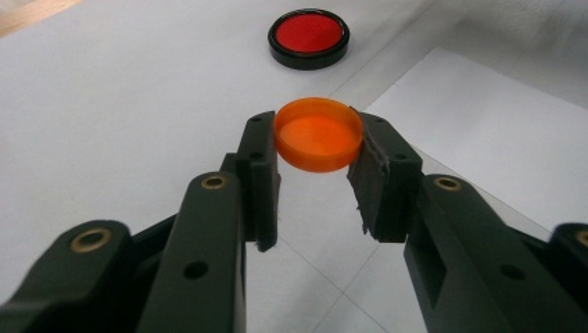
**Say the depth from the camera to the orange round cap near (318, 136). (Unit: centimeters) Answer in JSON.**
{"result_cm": 11}

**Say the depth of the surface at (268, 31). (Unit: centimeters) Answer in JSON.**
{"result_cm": 28}

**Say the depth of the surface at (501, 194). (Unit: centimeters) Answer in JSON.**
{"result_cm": 18}

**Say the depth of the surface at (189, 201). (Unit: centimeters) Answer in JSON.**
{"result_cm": 7}

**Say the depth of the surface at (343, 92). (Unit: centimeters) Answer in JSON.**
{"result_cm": 23}

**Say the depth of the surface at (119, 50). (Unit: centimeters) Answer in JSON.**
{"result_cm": 27}

